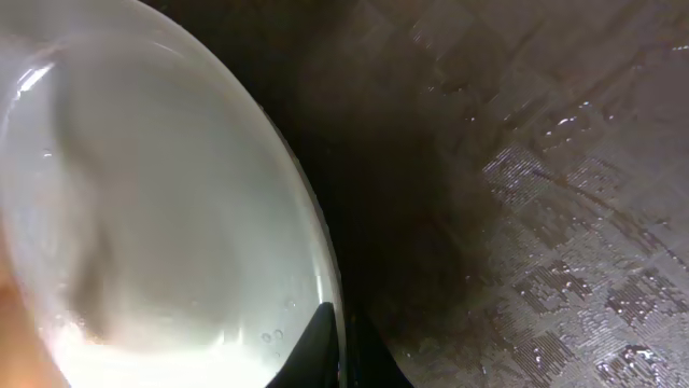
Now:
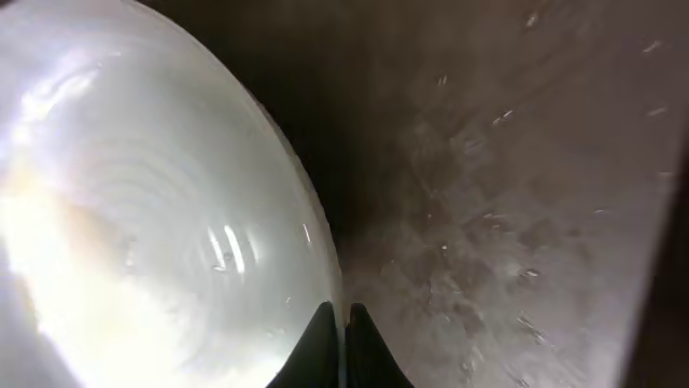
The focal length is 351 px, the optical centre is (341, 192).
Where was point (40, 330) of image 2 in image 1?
out of view
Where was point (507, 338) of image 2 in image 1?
out of view
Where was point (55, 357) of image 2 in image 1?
out of view
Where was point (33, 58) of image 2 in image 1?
out of view
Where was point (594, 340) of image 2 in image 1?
out of view
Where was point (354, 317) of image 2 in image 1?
on the gripper
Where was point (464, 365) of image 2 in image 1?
out of view
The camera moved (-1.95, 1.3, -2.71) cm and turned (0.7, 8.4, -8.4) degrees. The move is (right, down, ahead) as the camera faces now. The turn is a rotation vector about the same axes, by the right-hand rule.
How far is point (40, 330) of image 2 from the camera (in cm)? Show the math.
Match in image 1: out of view, so can't triangulate
Depth ≈ 13.5 cm
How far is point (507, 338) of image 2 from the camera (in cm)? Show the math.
Match in image 1: out of view, so can't triangulate
Depth ≈ 11.9 cm
